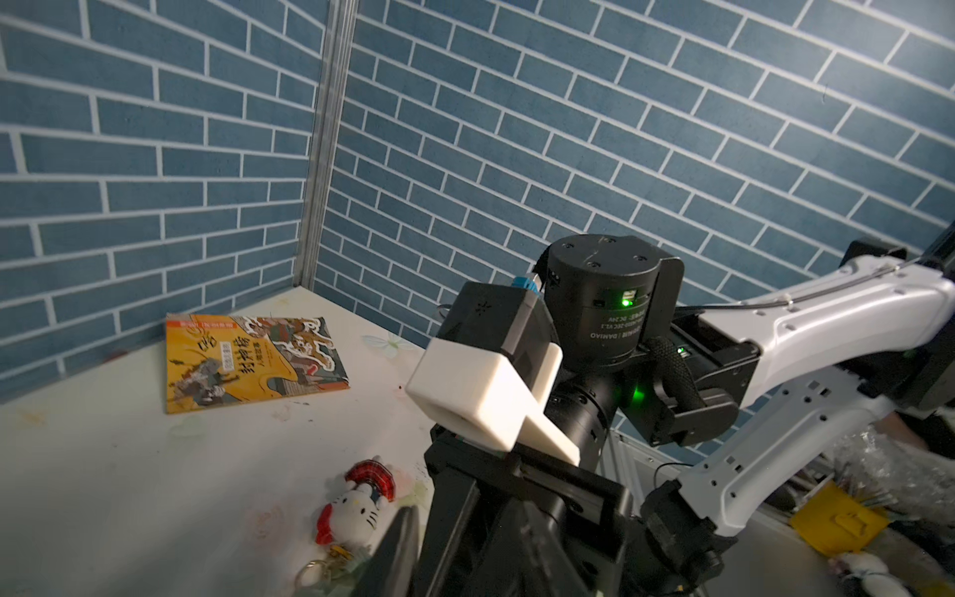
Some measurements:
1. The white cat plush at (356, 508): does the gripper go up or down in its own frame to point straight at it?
down
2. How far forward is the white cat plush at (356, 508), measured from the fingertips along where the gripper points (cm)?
approximately 17.8 cm
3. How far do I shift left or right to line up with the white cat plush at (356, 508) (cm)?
left by 12.0 cm
